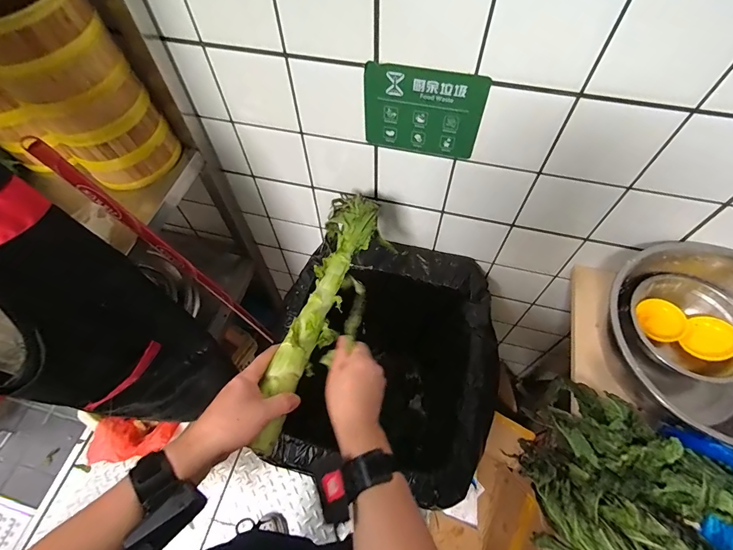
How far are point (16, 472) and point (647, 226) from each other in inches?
79.58

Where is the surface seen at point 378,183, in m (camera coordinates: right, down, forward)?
(0.024, -0.191, 0.778)

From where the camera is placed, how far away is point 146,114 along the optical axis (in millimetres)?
658

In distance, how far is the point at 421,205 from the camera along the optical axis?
2.635 feet

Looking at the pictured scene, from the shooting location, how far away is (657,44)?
18.02 inches

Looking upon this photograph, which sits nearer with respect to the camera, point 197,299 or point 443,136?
point 443,136

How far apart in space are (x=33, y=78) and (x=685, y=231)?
42.21 inches

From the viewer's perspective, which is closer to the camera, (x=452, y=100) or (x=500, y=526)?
(x=452, y=100)

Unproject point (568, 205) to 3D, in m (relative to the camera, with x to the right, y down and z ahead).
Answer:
(0.383, -0.131, 0.703)

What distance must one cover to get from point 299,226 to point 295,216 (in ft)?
0.104

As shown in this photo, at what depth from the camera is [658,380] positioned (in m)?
0.690

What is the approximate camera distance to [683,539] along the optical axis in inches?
21.67

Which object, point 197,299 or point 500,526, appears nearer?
point 197,299

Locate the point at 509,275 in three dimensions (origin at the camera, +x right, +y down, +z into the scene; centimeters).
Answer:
(36.2, 0.2, 93.9)

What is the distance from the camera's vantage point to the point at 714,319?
71.6 cm

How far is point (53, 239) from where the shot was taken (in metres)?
0.438

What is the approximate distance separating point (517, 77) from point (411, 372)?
3.230ft

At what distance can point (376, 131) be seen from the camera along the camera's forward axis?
2.199 feet

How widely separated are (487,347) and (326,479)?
535mm

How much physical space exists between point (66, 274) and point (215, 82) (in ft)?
1.420

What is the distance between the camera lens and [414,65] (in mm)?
560

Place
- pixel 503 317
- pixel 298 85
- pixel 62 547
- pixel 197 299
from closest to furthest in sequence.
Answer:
pixel 62 547 → pixel 298 85 → pixel 197 299 → pixel 503 317

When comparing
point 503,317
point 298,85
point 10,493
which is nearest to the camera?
point 298,85
